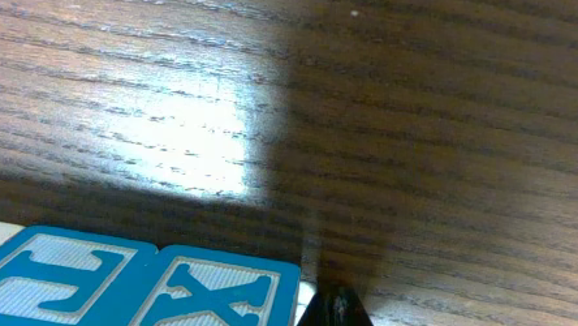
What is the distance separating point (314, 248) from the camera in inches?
3.59

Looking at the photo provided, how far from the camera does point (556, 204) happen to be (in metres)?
0.079

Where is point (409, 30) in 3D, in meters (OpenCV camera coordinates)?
(0.021, -0.023, 0.073)

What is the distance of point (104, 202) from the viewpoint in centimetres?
9.5

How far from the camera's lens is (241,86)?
0.081m

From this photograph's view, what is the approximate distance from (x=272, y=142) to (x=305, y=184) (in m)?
0.011

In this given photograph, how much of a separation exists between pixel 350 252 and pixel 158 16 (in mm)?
60

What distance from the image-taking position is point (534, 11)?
6.8 centimetres

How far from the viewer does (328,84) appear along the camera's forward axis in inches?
3.08

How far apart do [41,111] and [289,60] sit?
0.171ft

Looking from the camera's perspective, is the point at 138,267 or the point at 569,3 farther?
the point at 138,267

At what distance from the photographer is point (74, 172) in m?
0.094

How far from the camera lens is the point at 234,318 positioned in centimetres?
7.9

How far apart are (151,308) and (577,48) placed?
0.294 ft

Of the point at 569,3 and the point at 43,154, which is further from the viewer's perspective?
the point at 43,154

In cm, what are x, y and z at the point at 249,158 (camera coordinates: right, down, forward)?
(-0.8, -0.1, 8.6)

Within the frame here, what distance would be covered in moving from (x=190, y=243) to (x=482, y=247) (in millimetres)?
63

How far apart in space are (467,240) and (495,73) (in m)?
0.034

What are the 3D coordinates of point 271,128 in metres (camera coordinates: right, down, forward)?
(-0.003, -0.007, 0.083)

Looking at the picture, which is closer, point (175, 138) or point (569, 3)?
point (569, 3)

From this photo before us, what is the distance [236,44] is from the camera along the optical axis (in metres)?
0.079
